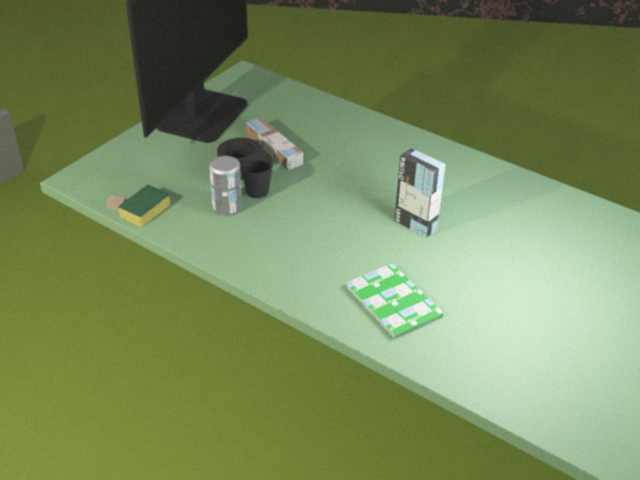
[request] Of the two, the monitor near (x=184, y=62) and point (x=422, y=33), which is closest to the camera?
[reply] monitor near (x=184, y=62)
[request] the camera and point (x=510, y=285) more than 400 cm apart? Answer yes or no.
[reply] no
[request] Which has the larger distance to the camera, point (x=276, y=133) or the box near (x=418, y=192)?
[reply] point (x=276, y=133)
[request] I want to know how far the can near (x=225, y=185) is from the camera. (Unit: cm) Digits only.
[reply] 193
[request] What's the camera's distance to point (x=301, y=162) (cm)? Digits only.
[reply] 214
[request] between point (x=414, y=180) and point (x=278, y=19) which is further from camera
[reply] point (x=278, y=19)
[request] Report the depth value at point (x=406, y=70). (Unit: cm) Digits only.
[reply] 392
